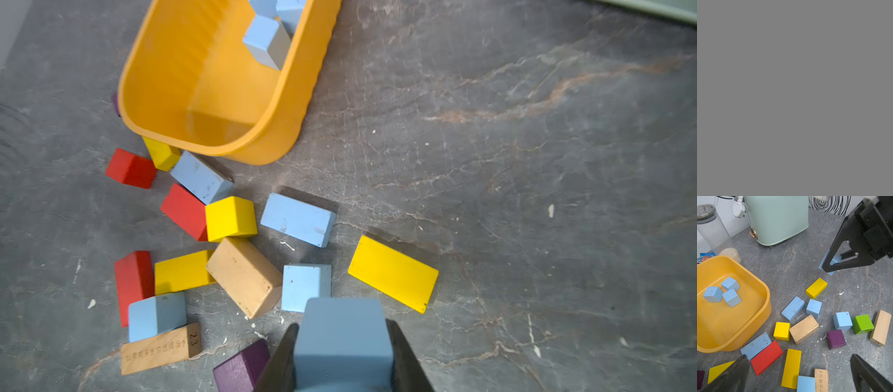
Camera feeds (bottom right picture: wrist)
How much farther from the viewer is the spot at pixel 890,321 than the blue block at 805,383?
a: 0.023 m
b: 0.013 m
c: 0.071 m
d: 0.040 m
c
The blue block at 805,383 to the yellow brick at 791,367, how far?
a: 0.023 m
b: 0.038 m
b
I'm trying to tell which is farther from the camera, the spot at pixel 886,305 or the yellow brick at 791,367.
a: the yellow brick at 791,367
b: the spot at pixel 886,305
b
